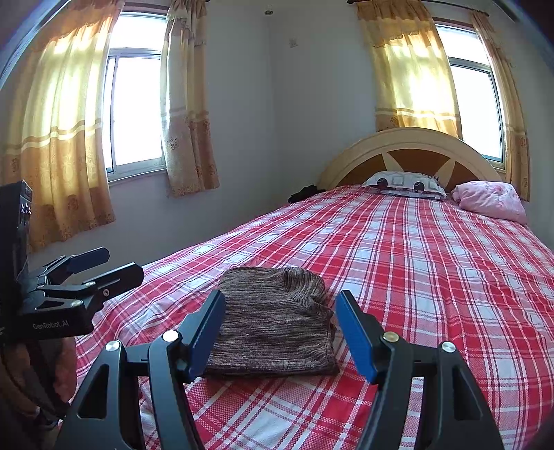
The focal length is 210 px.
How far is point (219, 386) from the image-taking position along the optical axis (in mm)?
206

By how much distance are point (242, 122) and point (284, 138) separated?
532 mm

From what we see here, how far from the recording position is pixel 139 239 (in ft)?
3.910

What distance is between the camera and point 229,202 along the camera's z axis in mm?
1715

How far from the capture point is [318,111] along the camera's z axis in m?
1.735

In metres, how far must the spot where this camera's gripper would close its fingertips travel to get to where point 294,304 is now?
0.180

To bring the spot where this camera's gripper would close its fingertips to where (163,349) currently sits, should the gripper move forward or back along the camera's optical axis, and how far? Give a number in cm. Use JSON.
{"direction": "back", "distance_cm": 6.3}

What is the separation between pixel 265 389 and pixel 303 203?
3.453 ft

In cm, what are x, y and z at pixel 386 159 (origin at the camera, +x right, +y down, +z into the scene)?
(89.4, -65.5, 152.0)

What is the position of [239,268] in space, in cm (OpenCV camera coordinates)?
(-7.8, 6.1, 41.2)

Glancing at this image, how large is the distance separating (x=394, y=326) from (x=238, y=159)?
1712 millimetres

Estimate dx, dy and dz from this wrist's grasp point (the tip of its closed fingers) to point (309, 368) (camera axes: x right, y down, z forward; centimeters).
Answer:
(3.5, 12.0, 8.8)

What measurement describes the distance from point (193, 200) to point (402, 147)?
5.576ft

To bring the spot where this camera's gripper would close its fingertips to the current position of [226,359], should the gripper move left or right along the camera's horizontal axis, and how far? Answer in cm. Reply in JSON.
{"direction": "left", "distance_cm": 6.4}

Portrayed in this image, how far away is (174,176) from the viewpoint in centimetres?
124.7

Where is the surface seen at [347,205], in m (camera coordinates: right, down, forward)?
(0.368, -0.177, 1.089)

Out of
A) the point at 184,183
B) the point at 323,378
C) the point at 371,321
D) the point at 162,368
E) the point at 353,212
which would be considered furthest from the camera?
the point at 184,183

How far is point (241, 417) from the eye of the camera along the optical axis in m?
0.168

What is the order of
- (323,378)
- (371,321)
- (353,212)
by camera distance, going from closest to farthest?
(371,321) → (323,378) → (353,212)

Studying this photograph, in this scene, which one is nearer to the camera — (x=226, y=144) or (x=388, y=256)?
(x=388, y=256)

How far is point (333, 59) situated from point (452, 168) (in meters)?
1.450

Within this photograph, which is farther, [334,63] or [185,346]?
[334,63]

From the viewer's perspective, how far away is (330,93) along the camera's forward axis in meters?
1.600

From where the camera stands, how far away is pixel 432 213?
876 mm

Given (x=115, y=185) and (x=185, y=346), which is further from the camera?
(x=115, y=185)

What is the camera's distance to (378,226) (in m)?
0.726

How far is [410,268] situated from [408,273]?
0.025 metres
